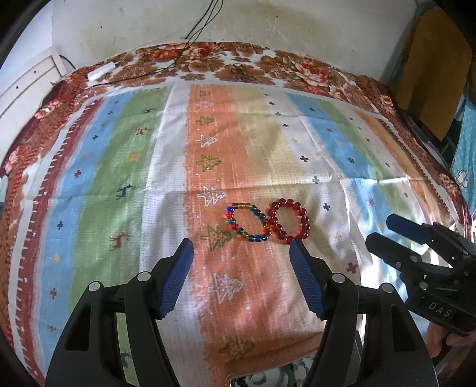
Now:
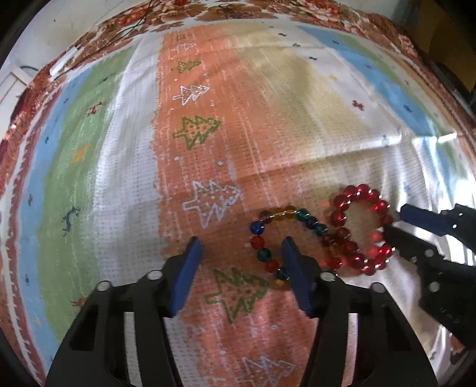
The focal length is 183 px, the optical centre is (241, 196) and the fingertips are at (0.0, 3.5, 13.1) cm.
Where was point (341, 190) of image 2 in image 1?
[276, 200]
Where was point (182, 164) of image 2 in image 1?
[199, 178]
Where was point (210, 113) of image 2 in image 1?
[216, 155]
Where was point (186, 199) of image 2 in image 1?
[199, 193]
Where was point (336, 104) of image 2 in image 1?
[288, 157]
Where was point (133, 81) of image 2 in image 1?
[170, 120]
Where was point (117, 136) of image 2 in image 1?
[161, 154]
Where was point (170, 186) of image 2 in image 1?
[192, 186]
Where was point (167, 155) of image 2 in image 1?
[191, 171]
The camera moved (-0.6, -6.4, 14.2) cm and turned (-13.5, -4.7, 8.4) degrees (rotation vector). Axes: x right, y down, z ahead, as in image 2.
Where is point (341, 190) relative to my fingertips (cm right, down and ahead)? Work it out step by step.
Match in image 1: (276, 200)
Lens distortion: too large to triangulate
Depth ≈ 13.2 cm
Right of the camera ≈ 8.1 cm
Down from the camera ≈ -0.5 cm
Offset = (right, down, depth) - fingertips = (8.1, -0.5, 13.2) - (0.0, 3.5, 13.1) = (8.1, -4.0, 0.1) cm
Would closing now pinch that exact spot? no
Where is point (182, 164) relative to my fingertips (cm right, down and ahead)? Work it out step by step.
Match in image 1: (199, 178)
Lens distortion: small
Corrected for the turn = (199, 178) rotated by (13.5, 4.7, -8.4) degrees = (207, 139)
Parallax in x = 207 - 182 = 25 px
Pixels from centre = 207 - 241 = -34 px
Depth = (focal length · move right - pixels from centre · move ahead) / parallax = (183 · (-0.6) - (-34) · 14.2) / 25 = (-109.8 - (-482.8)) / 25 = 373 / 25 = 14.9 cm
Right of the camera ≈ -5.0 cm
Down from the camera ≈ -2.7 cm
Offset = (right, down, depth) - fingertips = (-5.0, -2.7, 14.9) - (0.0, 3.5, 13.1) = (-5.0, -6.2, 1.8) cm
Would closing now pinch that exact spot? no
